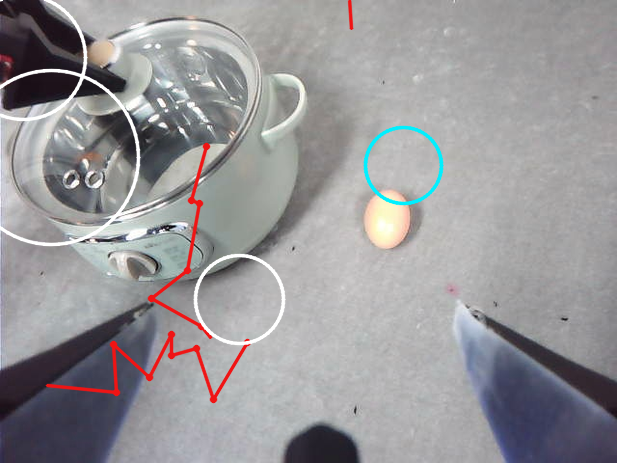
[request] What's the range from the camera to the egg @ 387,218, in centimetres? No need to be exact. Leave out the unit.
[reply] 39
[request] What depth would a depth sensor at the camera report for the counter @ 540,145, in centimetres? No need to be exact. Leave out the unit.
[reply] 43
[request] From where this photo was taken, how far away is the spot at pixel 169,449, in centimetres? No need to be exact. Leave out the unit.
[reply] 37
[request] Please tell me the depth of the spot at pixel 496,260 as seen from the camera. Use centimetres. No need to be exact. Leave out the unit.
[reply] 39
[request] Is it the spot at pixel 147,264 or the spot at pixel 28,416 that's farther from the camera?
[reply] spot at pixel 147,264
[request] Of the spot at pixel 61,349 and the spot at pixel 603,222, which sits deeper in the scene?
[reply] spot at pixel 603,222
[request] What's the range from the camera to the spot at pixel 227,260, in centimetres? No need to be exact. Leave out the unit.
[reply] 41
